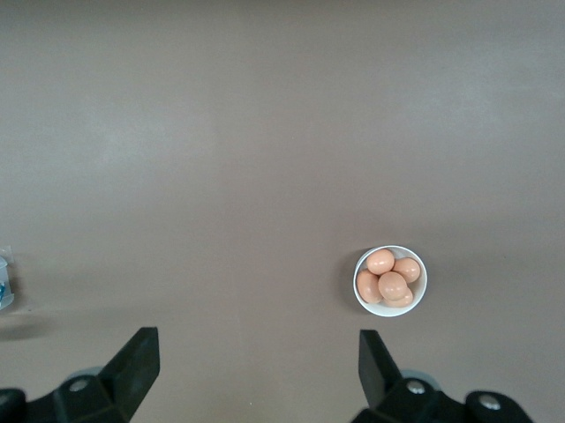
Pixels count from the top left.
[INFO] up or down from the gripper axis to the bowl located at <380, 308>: down
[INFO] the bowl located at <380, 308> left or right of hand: right
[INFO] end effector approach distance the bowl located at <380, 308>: 371 mm
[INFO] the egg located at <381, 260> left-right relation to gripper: right
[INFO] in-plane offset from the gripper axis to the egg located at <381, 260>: right 167 mm, down 58 mm
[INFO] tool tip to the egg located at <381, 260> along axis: 367 mm
